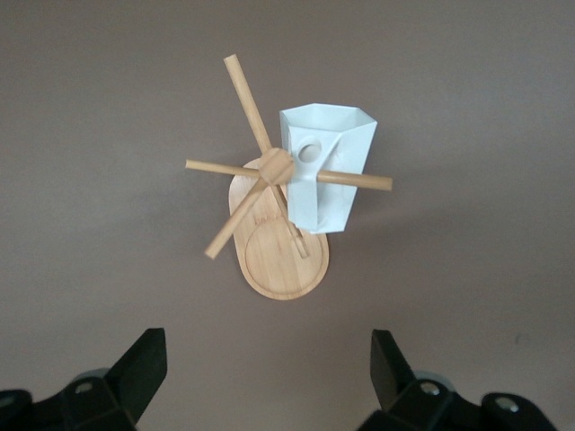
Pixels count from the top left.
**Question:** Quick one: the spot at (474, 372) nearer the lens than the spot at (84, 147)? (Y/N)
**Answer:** N

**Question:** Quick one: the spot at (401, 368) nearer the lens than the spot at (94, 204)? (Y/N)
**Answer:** Y

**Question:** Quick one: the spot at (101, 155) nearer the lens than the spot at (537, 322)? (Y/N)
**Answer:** Y

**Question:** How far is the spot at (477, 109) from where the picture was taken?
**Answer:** ~547 millimetres

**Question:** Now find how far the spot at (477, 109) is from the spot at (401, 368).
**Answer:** ~550 millimetres

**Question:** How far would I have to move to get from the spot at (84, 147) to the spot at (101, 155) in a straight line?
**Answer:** ~27 millimetres

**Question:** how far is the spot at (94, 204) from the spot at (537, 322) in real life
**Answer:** ~741 millimetres

